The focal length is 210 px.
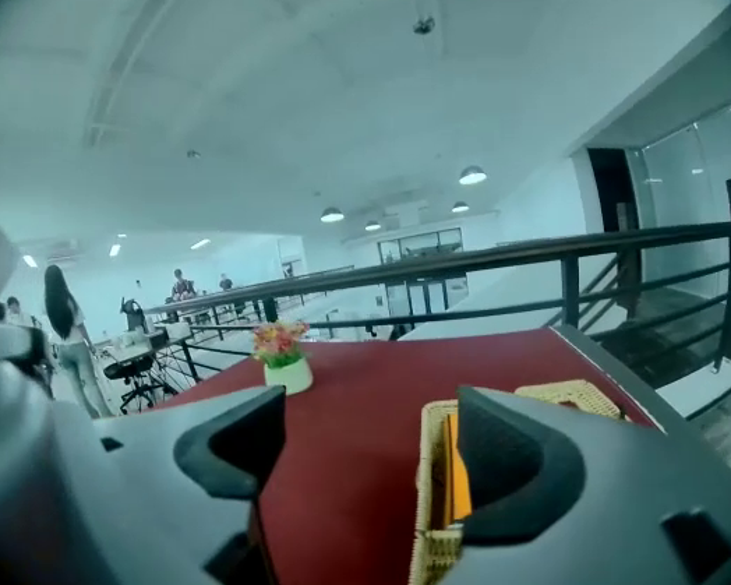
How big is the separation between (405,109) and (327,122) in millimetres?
1436

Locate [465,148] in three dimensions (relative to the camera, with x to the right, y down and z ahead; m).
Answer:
(2.480, -3.555, 4.270)

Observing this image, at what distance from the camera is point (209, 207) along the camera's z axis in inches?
128.55

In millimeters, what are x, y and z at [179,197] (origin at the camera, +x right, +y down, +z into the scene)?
(-3216, -1611, 2704)

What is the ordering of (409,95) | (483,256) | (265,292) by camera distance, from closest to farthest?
1. (483,256)
2. (265,292)
3. (409,95)

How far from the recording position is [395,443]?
1.040 ft

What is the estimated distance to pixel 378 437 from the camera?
337 mm

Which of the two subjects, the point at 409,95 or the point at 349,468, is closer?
the point at 349,468

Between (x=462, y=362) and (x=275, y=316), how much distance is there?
100.1 cm

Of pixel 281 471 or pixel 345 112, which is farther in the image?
pixel 345 112

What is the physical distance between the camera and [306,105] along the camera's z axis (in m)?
2.592

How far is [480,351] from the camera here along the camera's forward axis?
0.564 meters

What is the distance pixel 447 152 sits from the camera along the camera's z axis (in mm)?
4491

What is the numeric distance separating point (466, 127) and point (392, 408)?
17.272ft

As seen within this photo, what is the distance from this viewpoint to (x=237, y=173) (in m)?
3.691

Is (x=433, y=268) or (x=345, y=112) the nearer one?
(x=433, y=268)

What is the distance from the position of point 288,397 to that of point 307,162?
5275 millimetres

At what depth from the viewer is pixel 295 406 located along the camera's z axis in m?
0.459

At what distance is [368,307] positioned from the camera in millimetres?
9079

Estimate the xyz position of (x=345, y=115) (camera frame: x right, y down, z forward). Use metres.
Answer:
(-0.361, -3.123, 3.007)

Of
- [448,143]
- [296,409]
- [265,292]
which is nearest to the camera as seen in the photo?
[296,409]

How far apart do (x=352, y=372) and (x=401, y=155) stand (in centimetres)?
550.2

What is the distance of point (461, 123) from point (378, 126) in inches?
67.93
